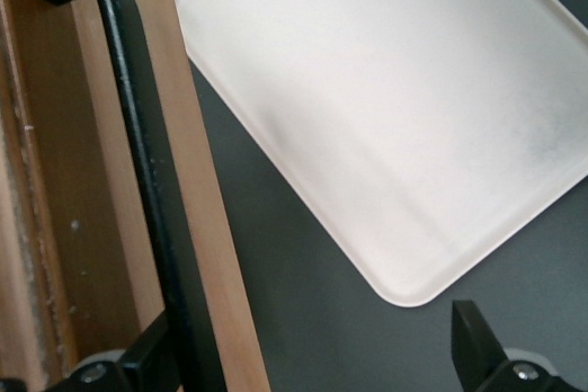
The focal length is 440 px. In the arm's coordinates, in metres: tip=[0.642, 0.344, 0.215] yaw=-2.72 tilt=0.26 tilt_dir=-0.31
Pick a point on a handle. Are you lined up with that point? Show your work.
Handle: at (151, 170)
Where the gripper would land: (388, 229)
Error right in the image ≈ -0.038 m
Error up in the image ≈ 0.049 m
Image right, in the arm's axes = (cos(yaw), sin(yaw)) = (cos(-2.72), sin(-2.72)) = (-0.912, -0.409)
Image up, in the arm's axes = (-sin(yaw), cos(yaw)) = (0.409, -0.912)
Move = error right * image right + error up * image up = -0.038 * (-0.912, -0.409) + 0.049 * (0.409, -0.912) = (0.055, -0.029) m
New position = tip + move = (0.642, 0.344) + (0.055, -0.029) = (0.697, 0.315) m
Length of the move = sqrt(0.055^2 + (-0.029)^2) = 0.062 m
Lined up (within 0.02 m)? 0.062 >= 0.02, so no
